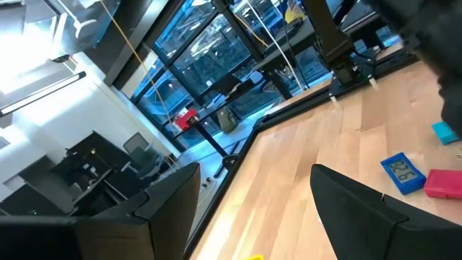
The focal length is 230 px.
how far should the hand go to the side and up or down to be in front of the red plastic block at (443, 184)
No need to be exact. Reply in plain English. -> Correction is 25 cm to the right and 10 cm down.
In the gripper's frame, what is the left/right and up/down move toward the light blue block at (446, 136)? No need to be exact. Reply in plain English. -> The alignment correction needed for the light blue block at (446, 136) in the gripper's frame is 30 cm to the right and 6 cm down.
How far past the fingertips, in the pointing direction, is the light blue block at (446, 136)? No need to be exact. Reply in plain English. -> Around 22 cm forward.
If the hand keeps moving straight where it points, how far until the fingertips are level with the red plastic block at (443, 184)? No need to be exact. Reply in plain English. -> 15 cm along the approach axis.
